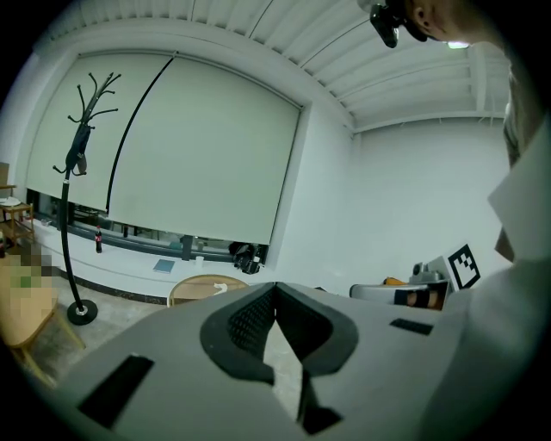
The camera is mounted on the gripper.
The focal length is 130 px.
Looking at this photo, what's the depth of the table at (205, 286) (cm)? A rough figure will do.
86

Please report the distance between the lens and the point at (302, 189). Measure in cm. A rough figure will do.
142

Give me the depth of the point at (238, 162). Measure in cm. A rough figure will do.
123

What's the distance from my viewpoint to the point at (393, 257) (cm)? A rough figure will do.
123

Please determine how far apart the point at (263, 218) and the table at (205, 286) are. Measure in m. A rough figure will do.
0.89

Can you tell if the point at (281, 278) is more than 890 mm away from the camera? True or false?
True.

